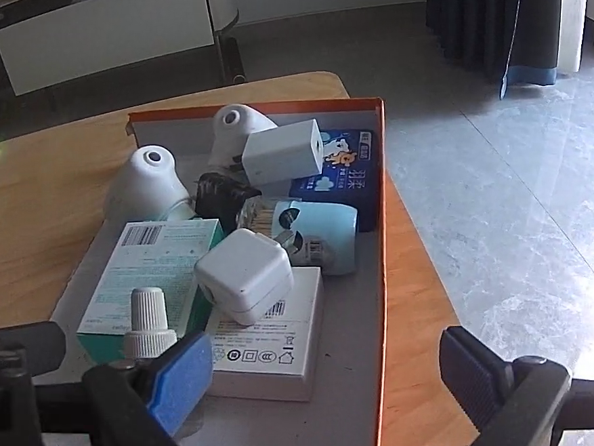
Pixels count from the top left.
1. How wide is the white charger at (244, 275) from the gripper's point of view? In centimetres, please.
It's about 4.6 cm across.
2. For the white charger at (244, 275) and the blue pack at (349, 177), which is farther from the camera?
That would be the blue pack.
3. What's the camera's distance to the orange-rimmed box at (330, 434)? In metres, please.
Maybe 0.223 m.
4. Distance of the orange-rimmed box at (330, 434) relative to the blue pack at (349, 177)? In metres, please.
They're about 0.170 m apart.
